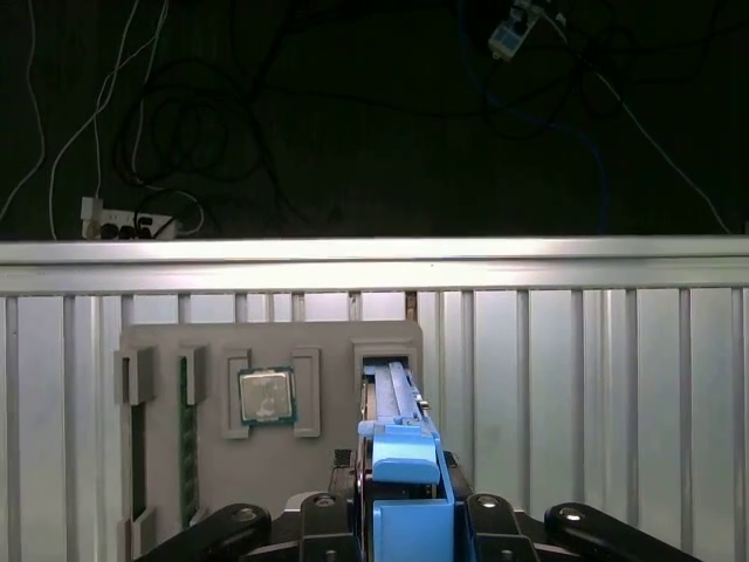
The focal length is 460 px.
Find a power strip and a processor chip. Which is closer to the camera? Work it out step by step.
Power strip: at (124, 223), depth ≈ 112.1 cm
Processor chip: at (266, 393), depth ≈ 30.3 cm
Depths: 30.3 < 112.1
Closer to the camera: processor chip
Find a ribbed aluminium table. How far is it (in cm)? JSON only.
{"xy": [585, 386], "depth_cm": 33.0}
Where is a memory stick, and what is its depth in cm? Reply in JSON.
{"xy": [187, 432], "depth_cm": 29.9}
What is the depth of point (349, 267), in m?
0.326
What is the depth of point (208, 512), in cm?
31.3
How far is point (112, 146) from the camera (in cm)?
114.3
